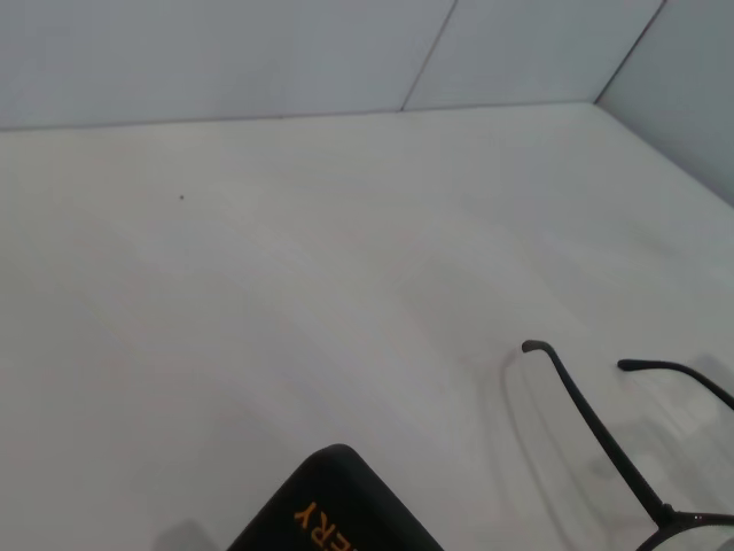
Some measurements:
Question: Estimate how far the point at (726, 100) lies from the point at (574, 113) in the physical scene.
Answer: roughly 16.2 centimetres

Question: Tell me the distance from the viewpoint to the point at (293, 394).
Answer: Close to 32.9 centimetres.

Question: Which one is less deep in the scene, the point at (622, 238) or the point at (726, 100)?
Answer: Closer: the point at (622, 238)

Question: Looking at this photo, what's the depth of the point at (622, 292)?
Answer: Somewhere near 54.0 centimetres.

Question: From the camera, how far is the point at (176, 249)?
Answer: The point at (176, 249) sits about 36.9 centimetres away.

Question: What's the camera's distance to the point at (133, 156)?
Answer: It's 41.4 centimetres away.

